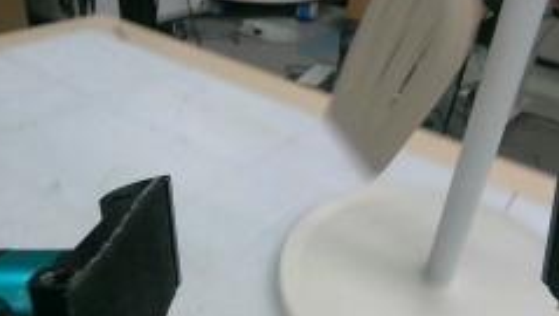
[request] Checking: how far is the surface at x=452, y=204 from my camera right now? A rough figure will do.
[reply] about 28 cm
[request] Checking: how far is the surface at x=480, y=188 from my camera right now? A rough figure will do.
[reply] about 27 cm
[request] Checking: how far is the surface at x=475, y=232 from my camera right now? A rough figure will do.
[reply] about 35 cm
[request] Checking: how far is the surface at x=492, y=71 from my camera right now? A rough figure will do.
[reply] about 24 cm
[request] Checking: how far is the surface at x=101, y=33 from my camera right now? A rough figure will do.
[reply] about 71 cm
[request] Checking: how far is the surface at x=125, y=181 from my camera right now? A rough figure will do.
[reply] about 41 cm
